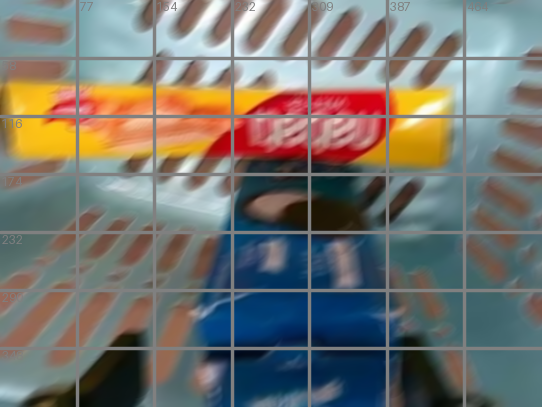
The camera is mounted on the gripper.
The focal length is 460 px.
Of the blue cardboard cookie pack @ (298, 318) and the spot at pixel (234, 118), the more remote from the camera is the spot at pixel (234, 118).
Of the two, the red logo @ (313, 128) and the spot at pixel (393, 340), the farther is the red logo @ (313, 128).
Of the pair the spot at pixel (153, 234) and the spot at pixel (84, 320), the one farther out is the spot at pixel (153, 234).
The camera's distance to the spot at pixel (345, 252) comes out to 0.163 m.
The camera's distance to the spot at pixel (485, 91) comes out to 0.277 m.
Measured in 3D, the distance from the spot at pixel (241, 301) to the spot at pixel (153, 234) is 0.161 m.
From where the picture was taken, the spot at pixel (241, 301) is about 0.138 m away.
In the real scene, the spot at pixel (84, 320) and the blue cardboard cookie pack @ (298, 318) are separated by 0.116 m, point to point.
